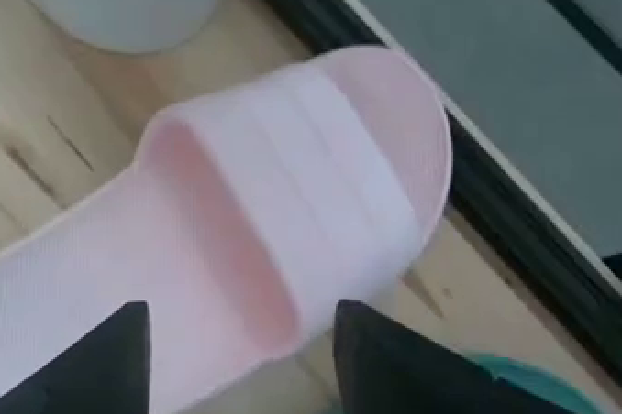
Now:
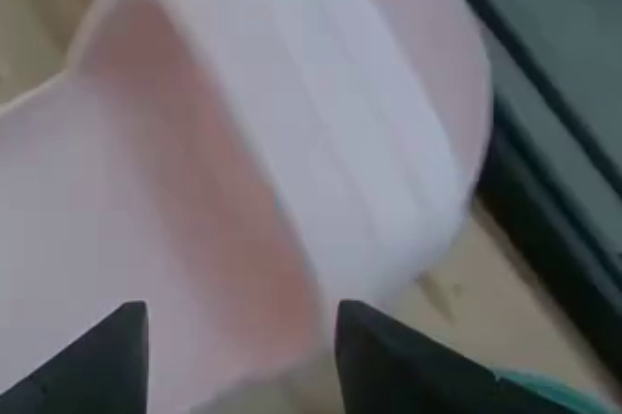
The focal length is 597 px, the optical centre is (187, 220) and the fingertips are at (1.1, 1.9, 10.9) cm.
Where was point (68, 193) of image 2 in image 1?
[139, 245]
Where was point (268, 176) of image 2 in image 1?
[259, 234]
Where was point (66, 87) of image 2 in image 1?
[133, 177]
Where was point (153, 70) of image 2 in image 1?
[186, 166]
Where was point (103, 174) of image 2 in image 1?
[161, 233]
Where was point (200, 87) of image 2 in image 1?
[215, 177]
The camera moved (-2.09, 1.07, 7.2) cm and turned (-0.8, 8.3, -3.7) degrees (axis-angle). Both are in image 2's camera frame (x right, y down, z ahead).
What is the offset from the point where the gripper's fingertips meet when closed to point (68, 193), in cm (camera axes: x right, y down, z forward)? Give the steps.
Match in image 1: (139, 245)
Lens distortion: small
With the camera's turn undone = (139, 245) rotated by (0.8, -8.3, 3.7) degrees = (49, 231)
Disparity in y = 231 − 193 = 38 px
Pixels from centre = 231 − 220 = 11 px
Depth = (focal length × move down − pixels from centre × move ahead) ÷ disparity = (597 × 1.07 − 11 × 7.2) ÷ 38 = (638.79 − 79.2) ÷ 38 = 559.59 ÷ 38 = 14.7 cm
Right of the camera = (x − centre x) × depth ÷ focal length = (68 − 187) × 14.7 ÷ 597 = -2.9 cm
Down from the camera = (y − centre y) × depth ÷ focal length = (193 − 220) × 14.7 ÷ 597 = -0.7 cm
Offset = (right, down, depth) − fingertips = (-2.9, -0.7, 14.7) − (1.1, 1.9, 10.9) = (-4.0, -2.6, 3.8) cm
Between the fingers? no
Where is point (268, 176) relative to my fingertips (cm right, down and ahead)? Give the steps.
Match in image 1: (259, 234)
Lens distortion: small
With the camera's turn undone = (259, 234) rotated by (0.8, -8.3, 3.7) degrees = (171, 227)
Disparity in x = 171 − 268 = -97 px
Pixels from centre = 171 − 187 = -16 px
Depth = (focal length × move right − pixels from centre × move ahead) ÷ disparity = (597 × (-2.09) − (-16) × 7.2) ÷ (-97) = (-1247.73 − (-115.2)) ÷ (-97) = -1132.53 ÷ (-97) = 11.7 cm
Right of the camera = (x − centre x) × depth ÷ focal length = (268 − 187) × 11.7 ÷ 597 = 1.6 cm
Down from the camera = (y − centre y) × depth ÷ focal length = (176 − 220) × 11.7 ÷ 597 = -0.9 cm
Offset = (right, down, depth) − fingertips = (1.6, -0.9, 11.7) − (1.1, 1.9, 10.9) = (0.5, -2.8, 0.8) cm
Between the fingers? no
